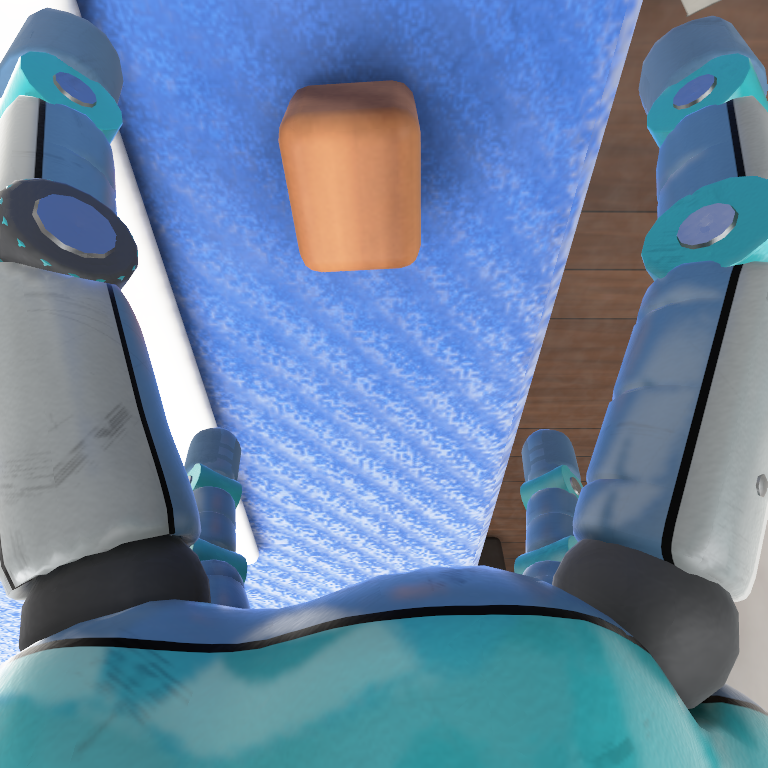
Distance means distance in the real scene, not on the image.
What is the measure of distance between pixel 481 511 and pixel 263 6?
1.083 ft

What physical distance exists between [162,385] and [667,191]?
25.3 centimetres

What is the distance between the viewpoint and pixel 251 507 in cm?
37.6

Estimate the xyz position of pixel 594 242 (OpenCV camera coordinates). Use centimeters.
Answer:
(43.4, -29.2, 105.0)

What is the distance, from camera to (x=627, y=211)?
3.293 ft

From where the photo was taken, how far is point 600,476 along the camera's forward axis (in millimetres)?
52

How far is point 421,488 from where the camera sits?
0.361 metres

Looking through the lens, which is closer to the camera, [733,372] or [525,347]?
[733,372]

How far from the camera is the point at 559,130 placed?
0.195 m

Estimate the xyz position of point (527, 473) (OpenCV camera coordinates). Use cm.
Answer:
(4.2, 2.6, 15.1)

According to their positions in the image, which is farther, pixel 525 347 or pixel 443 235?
pixel 525 347

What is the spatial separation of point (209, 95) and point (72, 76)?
5.09 inches

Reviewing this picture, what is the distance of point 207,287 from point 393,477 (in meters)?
0.179

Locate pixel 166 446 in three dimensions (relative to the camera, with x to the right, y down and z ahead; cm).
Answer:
(-2.3, 0.7, 5.3)

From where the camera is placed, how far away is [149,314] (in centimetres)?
23.5

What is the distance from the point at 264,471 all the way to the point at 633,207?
0.957 m

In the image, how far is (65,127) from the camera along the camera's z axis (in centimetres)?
6.7

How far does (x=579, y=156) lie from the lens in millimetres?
204

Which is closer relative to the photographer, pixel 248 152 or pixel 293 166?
pixel 293 166

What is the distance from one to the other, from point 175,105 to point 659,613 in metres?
0.214

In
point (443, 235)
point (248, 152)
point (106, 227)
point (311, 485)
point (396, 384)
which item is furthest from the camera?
point (311, 485)

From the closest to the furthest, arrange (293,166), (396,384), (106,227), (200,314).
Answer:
(106,227)
(293,166)
(200,314)
(396,384)

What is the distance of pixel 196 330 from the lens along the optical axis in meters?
0.261
